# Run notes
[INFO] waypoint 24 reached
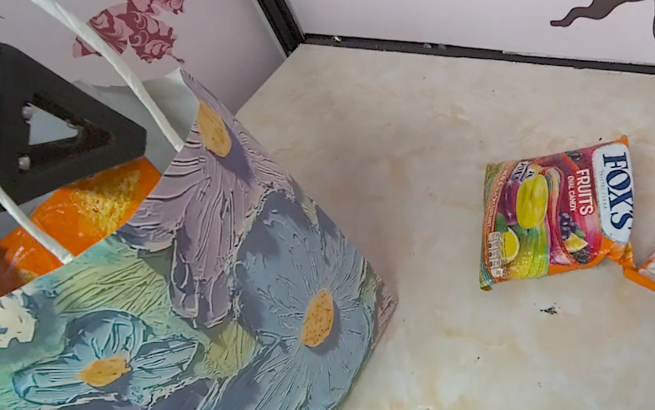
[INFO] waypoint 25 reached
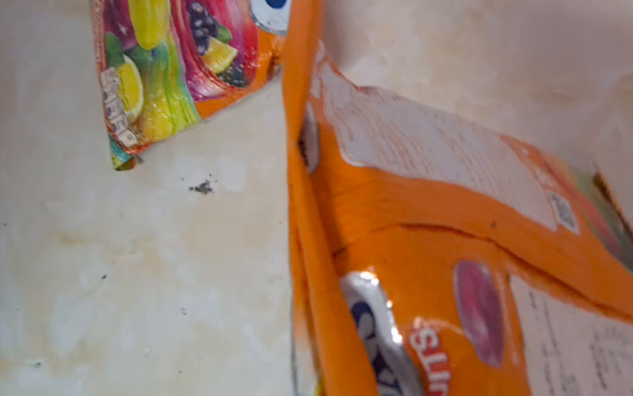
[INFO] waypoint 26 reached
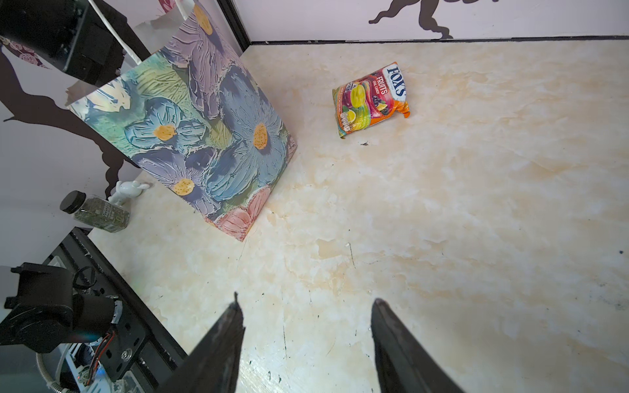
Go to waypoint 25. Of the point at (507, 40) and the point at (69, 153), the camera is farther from the point at (69, 153).
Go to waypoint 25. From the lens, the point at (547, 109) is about 8 inches away.
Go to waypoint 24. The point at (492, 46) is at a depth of 26 inches.
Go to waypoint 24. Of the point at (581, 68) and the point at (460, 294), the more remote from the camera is the point at (581, 68).
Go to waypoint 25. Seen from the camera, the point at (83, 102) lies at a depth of 12 inches.
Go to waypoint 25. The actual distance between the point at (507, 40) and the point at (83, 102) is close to 10 inches.
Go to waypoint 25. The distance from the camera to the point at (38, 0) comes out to 13 inches.
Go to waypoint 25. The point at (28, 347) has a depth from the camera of 11 inches.
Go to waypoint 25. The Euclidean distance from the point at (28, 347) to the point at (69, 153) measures 4 inches.
